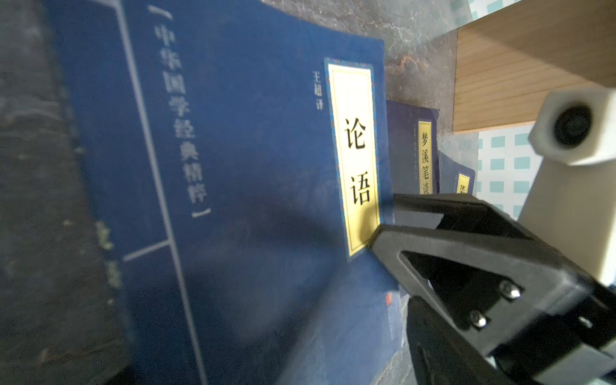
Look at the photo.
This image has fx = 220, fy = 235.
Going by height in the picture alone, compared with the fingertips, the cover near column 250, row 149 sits higher.
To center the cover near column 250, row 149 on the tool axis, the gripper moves 23 millimetres left and 62 millimetres up.
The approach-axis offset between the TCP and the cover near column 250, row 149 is 19 millimetres.
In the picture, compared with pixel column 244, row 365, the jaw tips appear higher.
